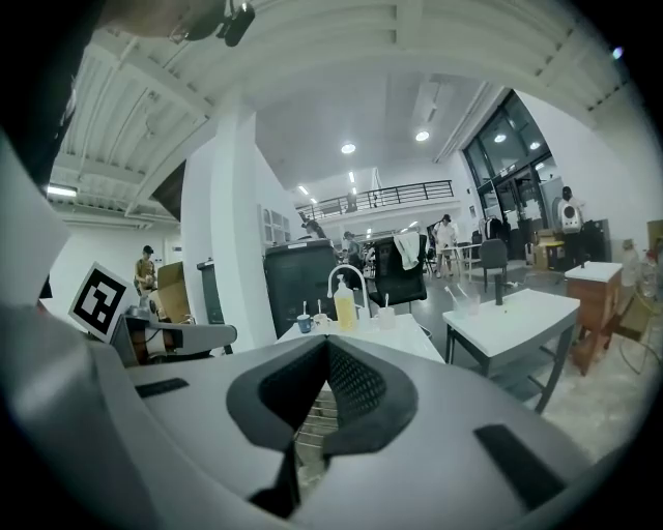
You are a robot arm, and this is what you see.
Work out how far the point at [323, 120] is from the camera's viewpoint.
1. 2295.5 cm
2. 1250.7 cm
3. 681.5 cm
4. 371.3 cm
4. 371.3 cm

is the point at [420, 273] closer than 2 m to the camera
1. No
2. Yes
2. Yes

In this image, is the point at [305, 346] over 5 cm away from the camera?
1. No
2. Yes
2. Yes

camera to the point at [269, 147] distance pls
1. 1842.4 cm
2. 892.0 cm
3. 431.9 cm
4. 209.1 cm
3. 431.9 cm

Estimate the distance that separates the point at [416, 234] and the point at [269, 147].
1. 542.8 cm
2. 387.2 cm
1. 542.8 cm

